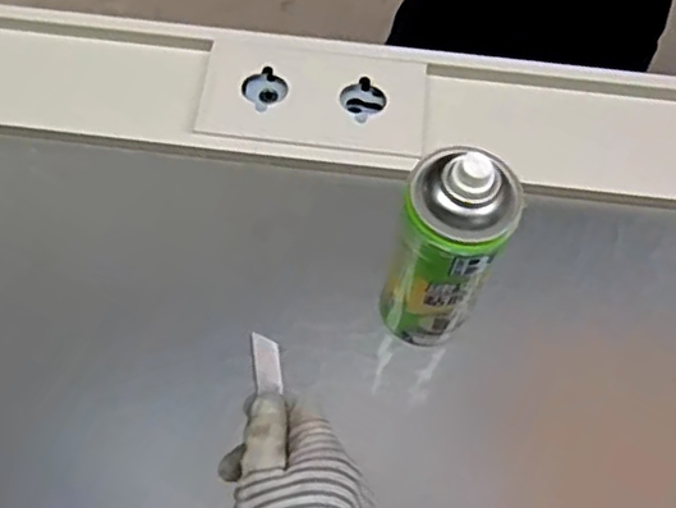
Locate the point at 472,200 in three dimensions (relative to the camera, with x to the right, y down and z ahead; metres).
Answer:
(0.071, -0.029, 0.426)

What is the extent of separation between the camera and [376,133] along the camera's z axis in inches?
25.41

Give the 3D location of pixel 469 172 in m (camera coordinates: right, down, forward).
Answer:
(0.069, -0.043, 0.422)

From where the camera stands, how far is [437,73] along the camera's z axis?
26.28 inches

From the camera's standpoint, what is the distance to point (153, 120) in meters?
0.842

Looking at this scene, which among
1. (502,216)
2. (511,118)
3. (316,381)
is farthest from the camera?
(511,118)

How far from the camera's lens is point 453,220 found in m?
0.445

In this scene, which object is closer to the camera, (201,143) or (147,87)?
(201,143)

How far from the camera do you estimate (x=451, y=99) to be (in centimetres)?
65.4

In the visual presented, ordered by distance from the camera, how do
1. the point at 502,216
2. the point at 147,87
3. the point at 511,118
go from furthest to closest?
the point at 147,87, the point at 511,118, the point at 502,216

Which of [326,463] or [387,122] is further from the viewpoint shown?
[387,122]

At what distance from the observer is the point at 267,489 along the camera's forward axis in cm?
45.3

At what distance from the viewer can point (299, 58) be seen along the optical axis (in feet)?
2.197

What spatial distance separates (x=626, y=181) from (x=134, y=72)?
49.4 cm

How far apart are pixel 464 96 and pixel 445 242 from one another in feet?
0.821

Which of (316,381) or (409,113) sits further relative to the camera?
(409,113)

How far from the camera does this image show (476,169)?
421 mm

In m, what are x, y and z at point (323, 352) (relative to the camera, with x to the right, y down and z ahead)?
(-0.010, 0.070, 0.571)

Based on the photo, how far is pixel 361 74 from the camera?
2.187ft

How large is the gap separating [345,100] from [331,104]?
13 mm

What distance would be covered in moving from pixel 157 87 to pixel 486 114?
0.362 metres

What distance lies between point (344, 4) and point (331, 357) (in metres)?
1.636

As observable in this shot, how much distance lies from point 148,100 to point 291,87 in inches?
9.46
